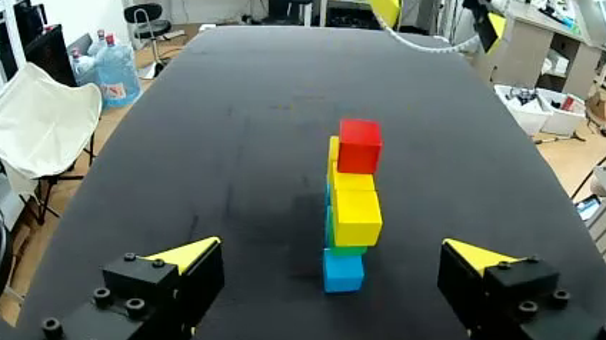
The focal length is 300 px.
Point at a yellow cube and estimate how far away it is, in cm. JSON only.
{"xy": [355, 209], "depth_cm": 20.6}
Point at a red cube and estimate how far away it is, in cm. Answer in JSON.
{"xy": [362, 135], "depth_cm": 22.8}
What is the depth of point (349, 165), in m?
0.229
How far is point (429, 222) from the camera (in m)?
0.308
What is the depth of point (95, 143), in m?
1.402
